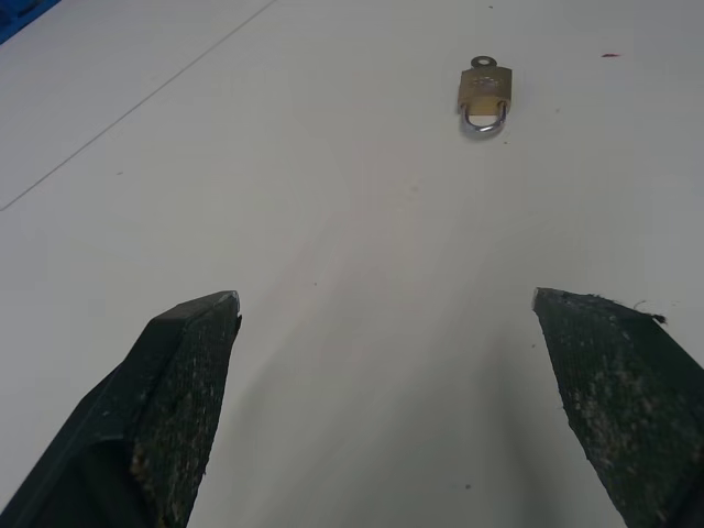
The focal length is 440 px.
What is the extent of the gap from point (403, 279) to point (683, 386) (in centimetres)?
10.4

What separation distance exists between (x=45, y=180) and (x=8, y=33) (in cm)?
24.1

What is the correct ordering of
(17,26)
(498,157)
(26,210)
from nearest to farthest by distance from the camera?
(498,157), (26,210), (17,26)

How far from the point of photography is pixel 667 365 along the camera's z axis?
6.4 cm

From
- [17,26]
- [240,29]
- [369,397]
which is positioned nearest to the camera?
[369,397]

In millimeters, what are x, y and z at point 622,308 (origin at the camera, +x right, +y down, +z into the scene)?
(49, 8, 78)

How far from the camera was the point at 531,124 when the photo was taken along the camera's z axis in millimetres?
187

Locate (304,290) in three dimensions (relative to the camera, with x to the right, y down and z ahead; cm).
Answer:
(-1.8, 0.9, 16.6)

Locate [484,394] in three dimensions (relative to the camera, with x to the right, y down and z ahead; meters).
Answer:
(0.039, 0.038, 0.127)

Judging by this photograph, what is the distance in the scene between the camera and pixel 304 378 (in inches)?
5.75

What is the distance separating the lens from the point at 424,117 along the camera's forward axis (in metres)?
0.204

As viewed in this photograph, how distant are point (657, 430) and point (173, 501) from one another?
7.3cm

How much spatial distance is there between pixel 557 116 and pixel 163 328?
0.183m

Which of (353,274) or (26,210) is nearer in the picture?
(353,274)

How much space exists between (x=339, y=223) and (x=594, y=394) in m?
0.121

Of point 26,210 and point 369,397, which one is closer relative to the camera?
point 369,397

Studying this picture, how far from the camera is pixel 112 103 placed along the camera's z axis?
27.6cm

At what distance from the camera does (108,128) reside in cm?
26.2

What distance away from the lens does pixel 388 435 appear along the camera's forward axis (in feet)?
0.427

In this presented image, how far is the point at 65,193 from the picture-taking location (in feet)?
0.774

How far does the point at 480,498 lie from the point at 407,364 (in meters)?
0.044

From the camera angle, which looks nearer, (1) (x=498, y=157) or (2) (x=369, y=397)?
(2) (x=369, y=397)

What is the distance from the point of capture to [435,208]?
174 millimetres
